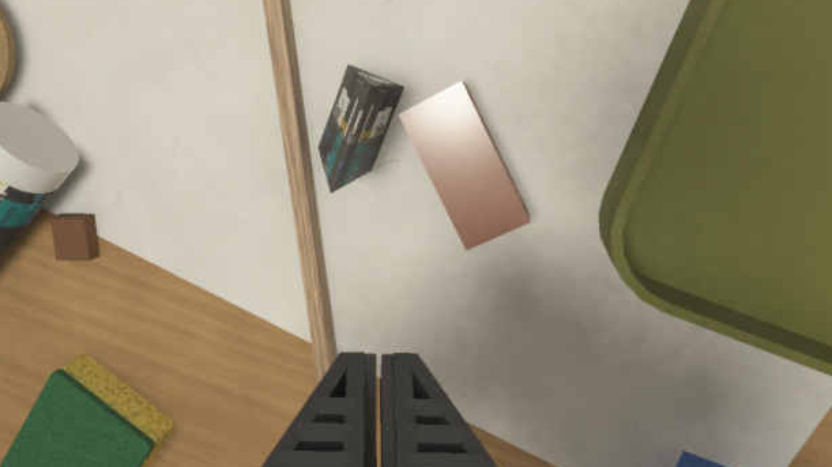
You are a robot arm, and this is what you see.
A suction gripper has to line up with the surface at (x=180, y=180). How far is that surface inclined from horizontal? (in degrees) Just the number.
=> 0
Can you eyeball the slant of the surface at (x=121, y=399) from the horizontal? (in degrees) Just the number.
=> 89
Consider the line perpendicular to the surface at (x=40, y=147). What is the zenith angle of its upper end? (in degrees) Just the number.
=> 90
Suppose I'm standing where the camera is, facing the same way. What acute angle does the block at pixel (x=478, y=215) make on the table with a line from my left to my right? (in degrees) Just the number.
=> 63
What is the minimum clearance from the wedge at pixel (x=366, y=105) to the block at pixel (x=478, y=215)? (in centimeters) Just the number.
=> 0.5
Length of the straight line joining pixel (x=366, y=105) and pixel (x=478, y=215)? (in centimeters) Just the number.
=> 7.5
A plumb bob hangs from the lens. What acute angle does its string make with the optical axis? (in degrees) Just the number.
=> 16
